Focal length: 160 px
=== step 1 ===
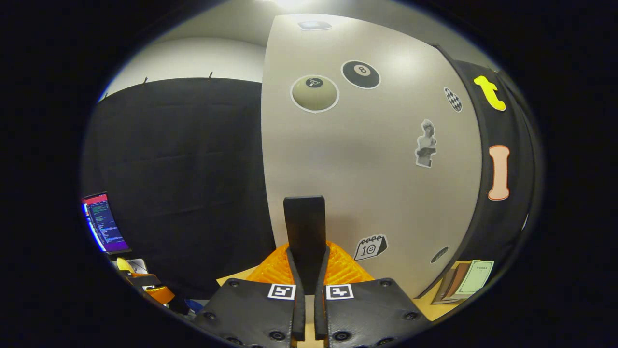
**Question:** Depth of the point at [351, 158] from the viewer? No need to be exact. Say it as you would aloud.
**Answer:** Five inches

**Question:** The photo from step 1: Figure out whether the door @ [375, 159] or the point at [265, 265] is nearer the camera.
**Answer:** The point at [265, 265]

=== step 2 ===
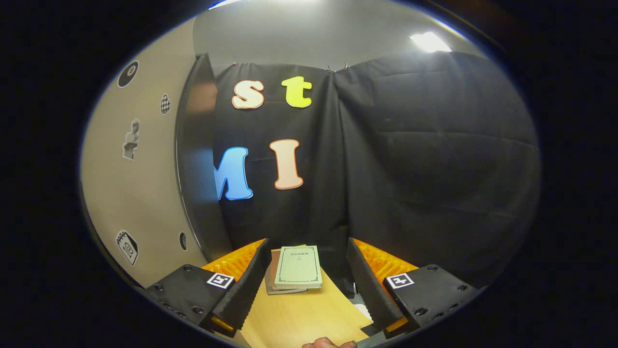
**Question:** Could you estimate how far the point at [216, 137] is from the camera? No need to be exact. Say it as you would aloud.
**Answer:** Twenty-seven inches

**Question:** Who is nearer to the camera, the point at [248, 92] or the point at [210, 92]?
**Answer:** The point at [210, 92]

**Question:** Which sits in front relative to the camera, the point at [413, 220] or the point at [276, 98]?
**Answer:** The point at [413, 220]

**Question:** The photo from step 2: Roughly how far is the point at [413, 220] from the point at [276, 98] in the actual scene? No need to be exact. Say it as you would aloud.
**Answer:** Forty-four inches

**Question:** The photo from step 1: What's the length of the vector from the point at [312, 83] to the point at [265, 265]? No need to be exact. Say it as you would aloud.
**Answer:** Seven inches

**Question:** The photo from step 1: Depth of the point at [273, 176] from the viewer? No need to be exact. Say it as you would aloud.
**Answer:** Five inches

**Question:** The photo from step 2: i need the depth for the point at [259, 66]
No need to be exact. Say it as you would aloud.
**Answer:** Thirty inches

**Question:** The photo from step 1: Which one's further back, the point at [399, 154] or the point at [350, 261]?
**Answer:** The point at [399, 154]

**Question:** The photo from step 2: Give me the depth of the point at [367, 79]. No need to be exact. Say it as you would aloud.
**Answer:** Twenty-nine inches

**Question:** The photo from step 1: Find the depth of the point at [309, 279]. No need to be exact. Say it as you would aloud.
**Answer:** Four inches

